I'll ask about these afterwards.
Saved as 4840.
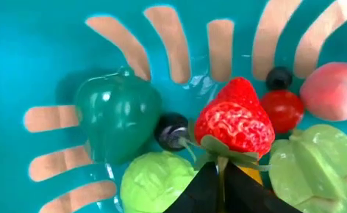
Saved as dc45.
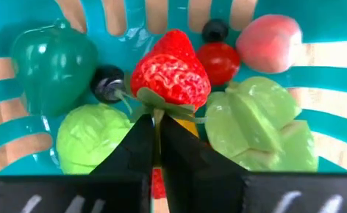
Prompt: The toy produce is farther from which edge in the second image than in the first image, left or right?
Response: right

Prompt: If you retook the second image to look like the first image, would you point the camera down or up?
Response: up

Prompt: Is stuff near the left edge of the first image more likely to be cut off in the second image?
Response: yes

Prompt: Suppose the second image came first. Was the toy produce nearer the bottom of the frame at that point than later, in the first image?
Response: no

